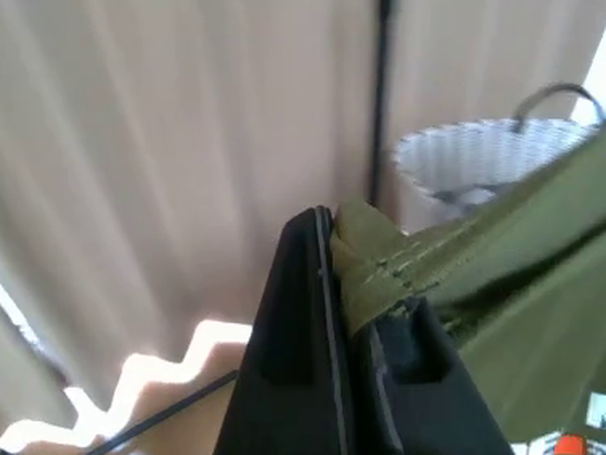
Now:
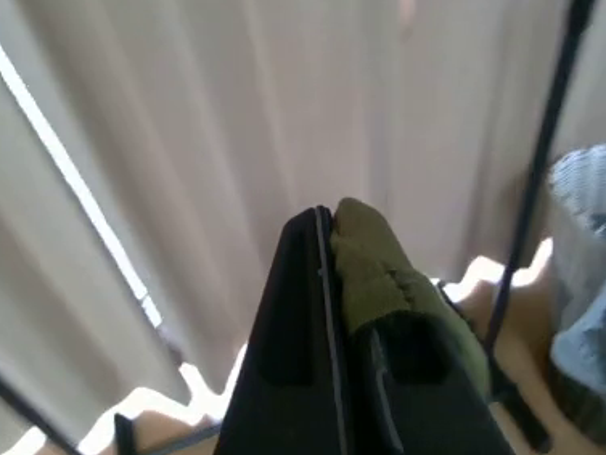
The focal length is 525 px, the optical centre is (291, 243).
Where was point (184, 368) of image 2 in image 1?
[69, 390]
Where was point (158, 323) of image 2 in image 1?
[37, 345]
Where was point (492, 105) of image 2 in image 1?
[336, 101]
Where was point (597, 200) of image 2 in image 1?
[438, 179]
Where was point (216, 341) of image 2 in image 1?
[99, 358]
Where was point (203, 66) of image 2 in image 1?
[52, 69]
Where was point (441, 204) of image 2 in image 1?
[305, 199]
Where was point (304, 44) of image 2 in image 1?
[152, 47]
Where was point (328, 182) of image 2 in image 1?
[194, 182]
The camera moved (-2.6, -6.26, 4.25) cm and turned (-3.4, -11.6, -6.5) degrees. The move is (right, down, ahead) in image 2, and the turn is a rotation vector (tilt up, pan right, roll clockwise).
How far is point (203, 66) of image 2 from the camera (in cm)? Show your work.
In image 1: (52, 69)
Lens distortion: small
Without the rotation = (52, 69) rotated by (3.4, 11.6, 6.5) degrees = (188, 27)
Disparity in y = 27 - 66 = -39 px
Pixels from centre = 27 - 243 = -216 px
Depth = (focal length × move down - pixels from centre × move ahead) / disparity = (525 × (-6.26) - (-216) × 4.25) / (-39) = (-3286.5 - (-918)) / (-39) = -2368.5 / (-39) = 60.7 cm
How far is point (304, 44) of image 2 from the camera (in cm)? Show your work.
In image 1: (152, 47)
Lens distortion: small
Without the rotation = (152, 47) rotated by (3.4, 11.6, 6.5) degrees = (284, 8)
Disparity in y = 8 - 44 = -36 px
Pixels from centre = 8 - 243 = -235 px
Depth = (focal length × move down - pixels from centre × move ahead) / disparity = (525 × (-6.26) - (-235) × 4.25) / (-36) = (-3286.5 - (-998.75)) / (-36) = -2287.75 / (-36) = 63.5 cm
